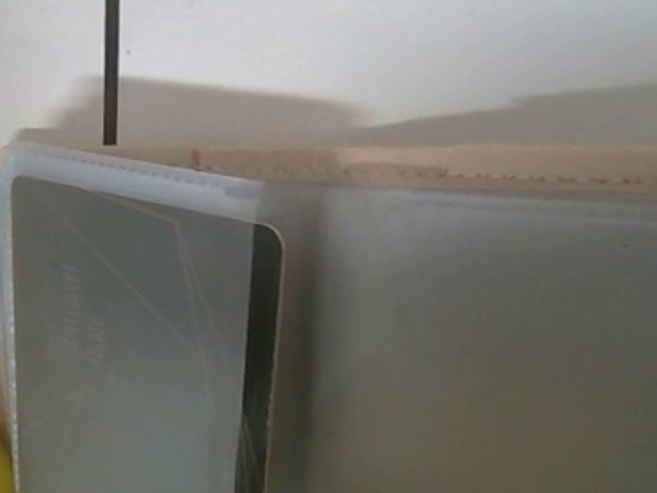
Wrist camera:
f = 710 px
how far away is the point at 547,262 from the camera in this shot
Use centimetres.
approximately 7.5 centimeters
What's the camera depth reading for the point at 535,121, in centimetres?
approximately 8.4 centimeters
How far apart are the point at 535,121 and the point at 378,470 in real space, point to point, in centimetres?
approximately 4.5 centimeters
Need depth of the point at 433,173 from the camera. Use centimetres.
approximately 8.7 centimeters
Find the distance between the point at 196,203 and the camera. Use centimetres.
approximately 9.2 centimeters
For the point at 278,52 and the point at 535,458, how much farther from the camera is the first, in centimetres?
approximately 2.7 centimeters
